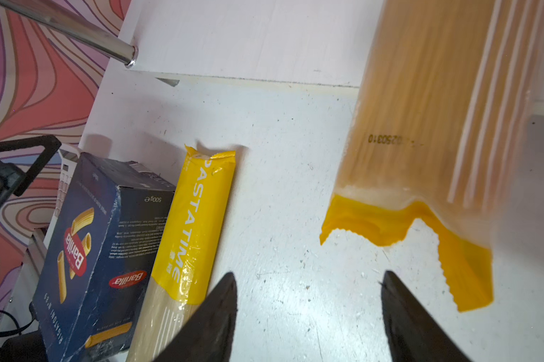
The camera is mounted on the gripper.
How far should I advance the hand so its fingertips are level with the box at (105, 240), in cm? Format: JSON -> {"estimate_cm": 12.5}
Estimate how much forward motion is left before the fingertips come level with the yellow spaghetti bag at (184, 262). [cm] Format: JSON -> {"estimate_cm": 11.3}
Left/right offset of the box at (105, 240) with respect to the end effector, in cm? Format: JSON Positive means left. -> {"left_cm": 20.7}
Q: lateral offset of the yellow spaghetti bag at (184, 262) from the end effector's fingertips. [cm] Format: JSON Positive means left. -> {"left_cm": 12.4}
